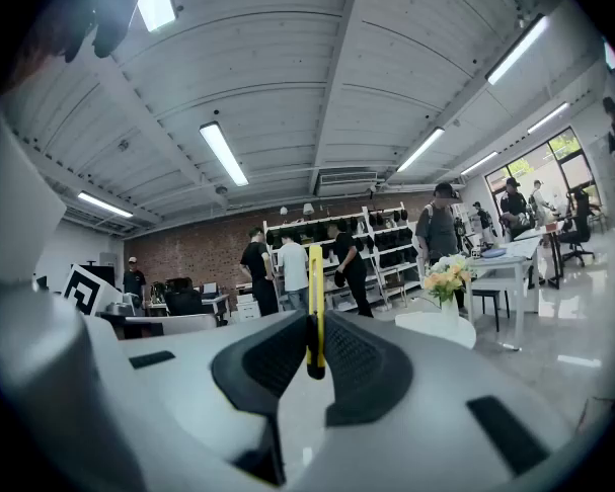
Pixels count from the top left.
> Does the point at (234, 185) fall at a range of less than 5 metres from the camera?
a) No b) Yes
b) Yes
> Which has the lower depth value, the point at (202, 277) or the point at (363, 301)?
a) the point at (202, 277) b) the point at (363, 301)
b) the point at (363, 301)
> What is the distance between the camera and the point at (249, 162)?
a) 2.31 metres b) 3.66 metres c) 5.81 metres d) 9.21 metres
a) 2.31 metres
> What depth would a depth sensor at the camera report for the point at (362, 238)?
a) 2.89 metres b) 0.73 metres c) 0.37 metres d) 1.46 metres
a) 2.89 metres
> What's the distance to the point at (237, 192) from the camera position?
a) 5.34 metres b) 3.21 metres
b) 3.21 metres
